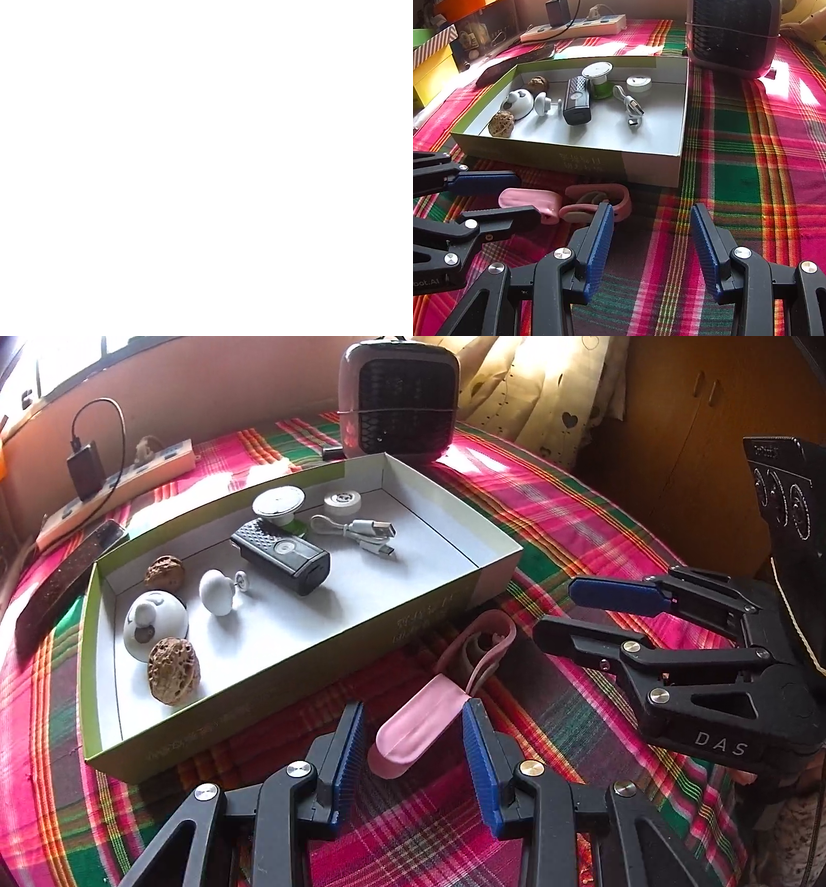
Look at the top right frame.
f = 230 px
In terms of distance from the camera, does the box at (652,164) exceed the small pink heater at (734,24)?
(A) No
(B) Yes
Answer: (A)
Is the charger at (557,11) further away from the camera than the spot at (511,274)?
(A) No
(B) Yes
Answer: (B)
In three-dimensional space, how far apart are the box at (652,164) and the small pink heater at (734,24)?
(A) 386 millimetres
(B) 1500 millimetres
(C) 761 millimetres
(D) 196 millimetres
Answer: (D)
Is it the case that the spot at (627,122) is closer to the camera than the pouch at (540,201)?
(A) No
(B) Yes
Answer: (A)
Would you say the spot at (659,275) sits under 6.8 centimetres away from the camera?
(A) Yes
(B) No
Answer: (B)
